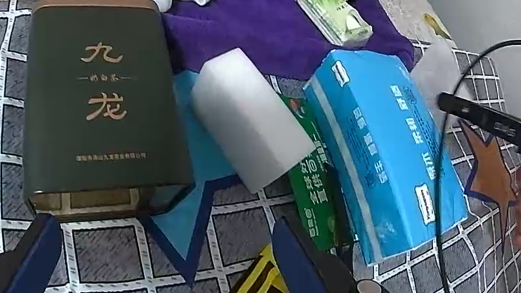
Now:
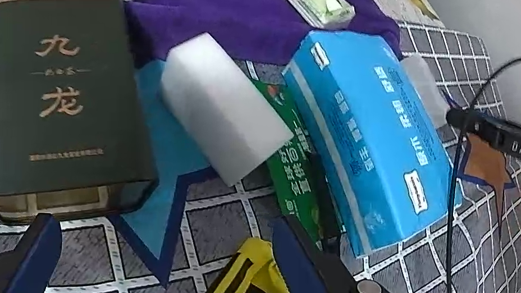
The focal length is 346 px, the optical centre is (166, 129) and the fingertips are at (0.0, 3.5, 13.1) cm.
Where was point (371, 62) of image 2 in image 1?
[388, 80]
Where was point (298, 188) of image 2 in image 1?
[316, 197]
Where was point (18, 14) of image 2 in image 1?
[63, 20]
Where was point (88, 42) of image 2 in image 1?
[130, 51]
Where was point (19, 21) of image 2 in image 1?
[64, 27]
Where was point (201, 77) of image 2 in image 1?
[231, 90]
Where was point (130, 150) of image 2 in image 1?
[167, 156]
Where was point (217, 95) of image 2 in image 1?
[246, 107]
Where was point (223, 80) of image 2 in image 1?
[252, 94]
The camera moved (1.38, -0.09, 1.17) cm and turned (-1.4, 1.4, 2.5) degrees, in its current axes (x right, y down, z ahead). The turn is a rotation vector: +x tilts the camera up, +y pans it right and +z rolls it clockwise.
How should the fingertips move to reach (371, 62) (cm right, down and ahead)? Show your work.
Match in image 1: (388, 80)
Lens distortion: too large to triangulate
Depth by eye ≈ 21.9 cm
Right of the camera ≈ 15.1 cm
Down from the camera ≈ -5.0 cm
Offset = (right, down, depth) - fingertips = (15.1, -5.0, 21.9) - (0.0, 3.5, 13.1) = (15.1, -8.5, 8.8) cm
If I closed now, would that point be between the fingertips? no
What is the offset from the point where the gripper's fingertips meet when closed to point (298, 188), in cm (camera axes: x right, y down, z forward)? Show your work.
Match in image 1: (316, 197)
Lens distortion: too large to triangulate
Depth by eye ≈ 21.5 cm
Right of the camera ≈ 8.7 cm
Down from the camera ≈ 3.9 cm
Offset = (right, down, depth) - fingertips = (8.7, 3.9, 21.5) - (0.0, 3.5, 13.1) = (8.7, 0.4, 8.4) cm
If I closed now, would that point be between the fingertips? no
